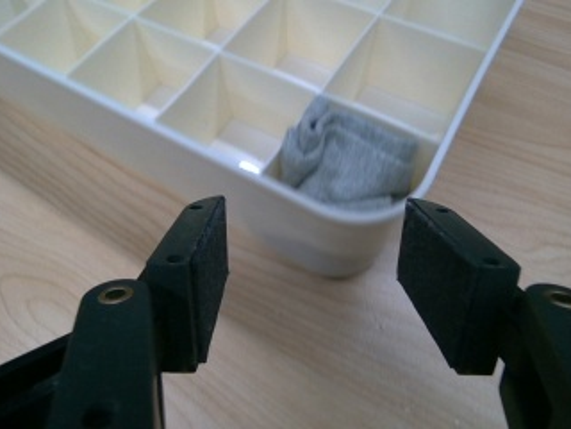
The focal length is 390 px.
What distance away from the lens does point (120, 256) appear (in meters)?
0.195

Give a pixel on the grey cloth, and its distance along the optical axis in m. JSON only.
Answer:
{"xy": [348, 165], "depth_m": 0.169}

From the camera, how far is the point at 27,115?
0.241 m

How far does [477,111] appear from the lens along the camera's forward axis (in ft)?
0.753

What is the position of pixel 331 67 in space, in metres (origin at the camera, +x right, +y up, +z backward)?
(0.029, 0.093, -0.244)

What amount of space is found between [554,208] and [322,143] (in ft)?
0.427

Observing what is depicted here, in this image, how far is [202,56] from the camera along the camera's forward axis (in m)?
0.200

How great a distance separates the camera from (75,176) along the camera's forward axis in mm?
218

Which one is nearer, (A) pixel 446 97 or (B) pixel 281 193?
(B) pixel 281 193

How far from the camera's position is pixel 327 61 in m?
0.241

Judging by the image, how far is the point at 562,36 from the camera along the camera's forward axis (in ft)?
0.841

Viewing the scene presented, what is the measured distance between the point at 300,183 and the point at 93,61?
0.125 metres

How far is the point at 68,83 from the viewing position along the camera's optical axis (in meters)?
0.149

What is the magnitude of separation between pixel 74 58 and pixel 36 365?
23.6 centimetres

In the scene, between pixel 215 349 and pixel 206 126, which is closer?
pixel 215 349

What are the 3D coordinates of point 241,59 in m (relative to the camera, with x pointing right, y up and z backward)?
(-0.021, 0.075, -0.187)

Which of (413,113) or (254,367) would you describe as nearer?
(254,367)

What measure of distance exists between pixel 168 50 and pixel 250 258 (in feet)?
0.404
